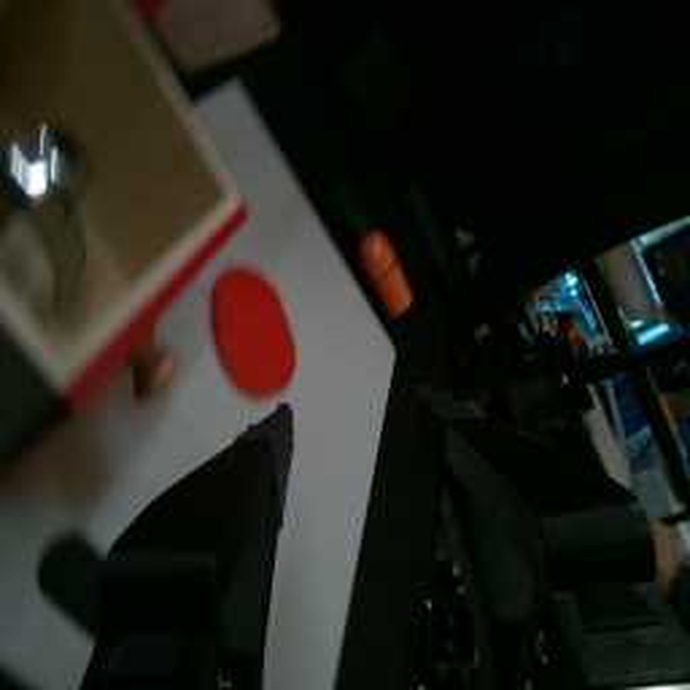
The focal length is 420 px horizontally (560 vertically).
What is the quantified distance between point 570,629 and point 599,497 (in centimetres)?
1.9

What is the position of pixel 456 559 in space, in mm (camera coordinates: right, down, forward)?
(30, 43, 114)

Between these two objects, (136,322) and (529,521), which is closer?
(529,521)

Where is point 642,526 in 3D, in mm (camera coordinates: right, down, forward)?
(52, 24, 72)

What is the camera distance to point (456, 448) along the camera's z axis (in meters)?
0.108

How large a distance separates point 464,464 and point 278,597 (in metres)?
0.199

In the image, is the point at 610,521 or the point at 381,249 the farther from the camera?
the point at 381,249

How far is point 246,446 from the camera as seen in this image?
110mm

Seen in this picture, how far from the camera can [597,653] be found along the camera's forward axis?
0.211ft

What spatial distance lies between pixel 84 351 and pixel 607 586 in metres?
0.147

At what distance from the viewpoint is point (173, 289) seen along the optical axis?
0.173m

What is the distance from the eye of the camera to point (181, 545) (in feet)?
0.239

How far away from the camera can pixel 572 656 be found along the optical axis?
0.213ft

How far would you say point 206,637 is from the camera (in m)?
0.069

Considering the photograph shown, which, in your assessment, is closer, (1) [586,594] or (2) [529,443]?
(1) [586,594]

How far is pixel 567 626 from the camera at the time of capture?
67 millimetres
